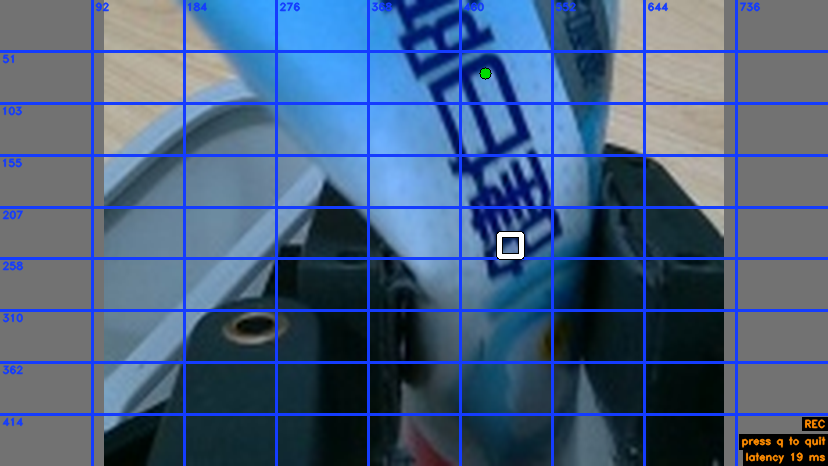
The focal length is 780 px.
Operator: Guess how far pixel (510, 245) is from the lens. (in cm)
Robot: 8.1cm
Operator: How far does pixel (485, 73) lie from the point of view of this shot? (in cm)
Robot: 7.6cm
